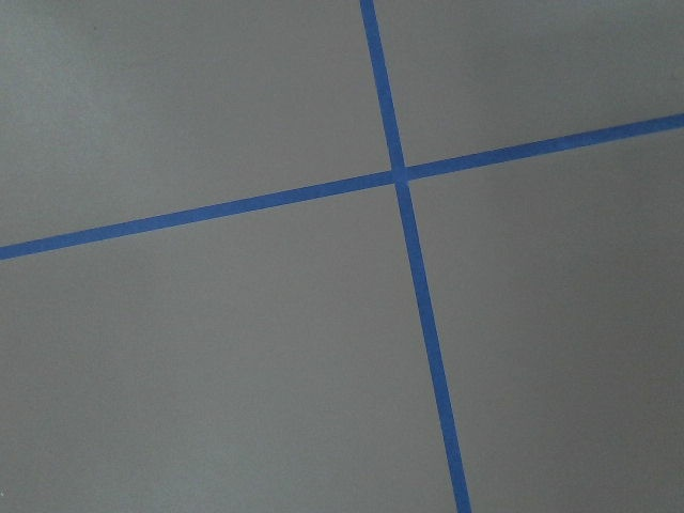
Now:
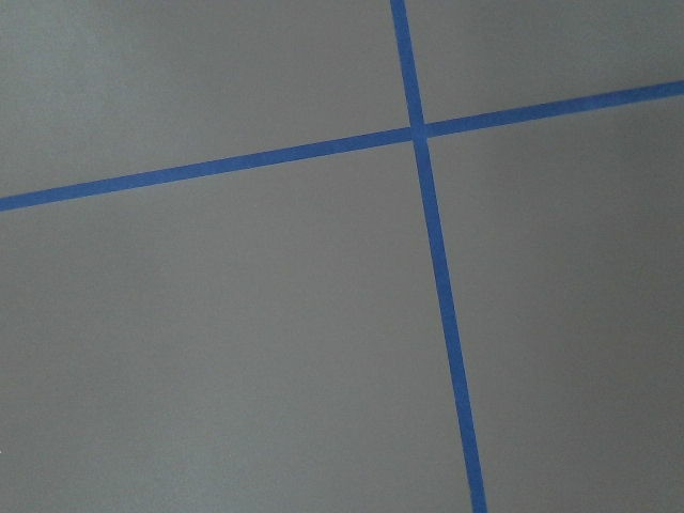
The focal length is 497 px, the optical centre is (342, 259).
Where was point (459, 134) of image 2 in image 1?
[438, 176]
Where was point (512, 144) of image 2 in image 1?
[489, 184]
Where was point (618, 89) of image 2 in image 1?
[588, 129]
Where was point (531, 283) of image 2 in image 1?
[513, 317]
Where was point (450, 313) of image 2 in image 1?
[436, 348]
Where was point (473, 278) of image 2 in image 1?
[457, 313]
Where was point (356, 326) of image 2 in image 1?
[345, 363]
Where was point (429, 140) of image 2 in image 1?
[410, 182]
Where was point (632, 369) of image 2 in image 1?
[613, 398]
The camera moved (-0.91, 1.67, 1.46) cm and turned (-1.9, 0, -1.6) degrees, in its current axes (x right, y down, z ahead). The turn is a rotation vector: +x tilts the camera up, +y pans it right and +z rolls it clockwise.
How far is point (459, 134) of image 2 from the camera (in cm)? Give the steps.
Match in image 1: (438, 176)
Lens distortion: small
Without the rotation = (438, 176) rotated by (1.9, 0, 1.6) degrees = (441, 162)
Disparity in y = 162 - 134 = 28 px
Pixels from centre = 162 - 259 = -97 px
Depth = (focal length × move down - pixels from centre × move ahead) / disparity = (497 × 1.67 - (-97) × 1.46) / 28 = (829.99 - (-141.62)) / 28 = 971.61 / 28 = 34.7 cm
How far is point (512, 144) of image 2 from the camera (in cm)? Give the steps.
Match in image 1: (489, 184)
Lens distortion: small
Without the rotation = (489, 184) rotated by (1.9, 0, 1.6) degrees = (492, 171)
Disparity in y = 171 - 144 = 27 px
Pixels from centre = 171 - 259 = -88 px
Depth = (focal length × move down - pixels from centre × move ahead) / disparity = (497 × 1.67 - (-88) × 1.46) / 27 = (829.99 - (-128.48)) / 27 = 958.47 / 27 = 35.5 cm
